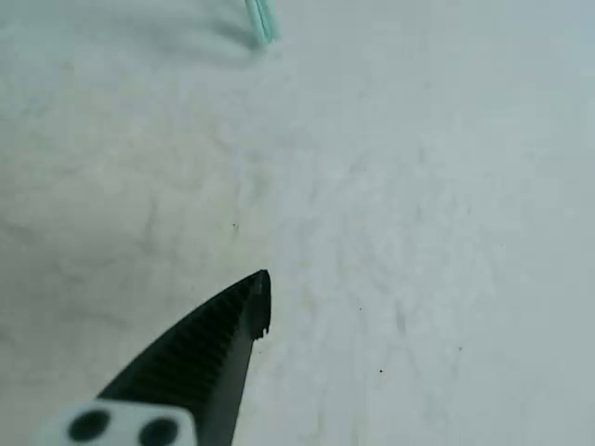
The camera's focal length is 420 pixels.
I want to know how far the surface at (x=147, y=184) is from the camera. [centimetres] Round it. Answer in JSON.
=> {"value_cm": 22}
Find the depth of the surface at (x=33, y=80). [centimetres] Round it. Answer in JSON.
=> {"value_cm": 22}
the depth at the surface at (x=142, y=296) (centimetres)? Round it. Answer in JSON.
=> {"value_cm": 20}
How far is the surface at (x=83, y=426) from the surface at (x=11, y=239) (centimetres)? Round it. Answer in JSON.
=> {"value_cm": 16}
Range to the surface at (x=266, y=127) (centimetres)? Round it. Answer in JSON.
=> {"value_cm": 25}
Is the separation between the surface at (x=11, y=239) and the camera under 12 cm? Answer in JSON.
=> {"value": false}
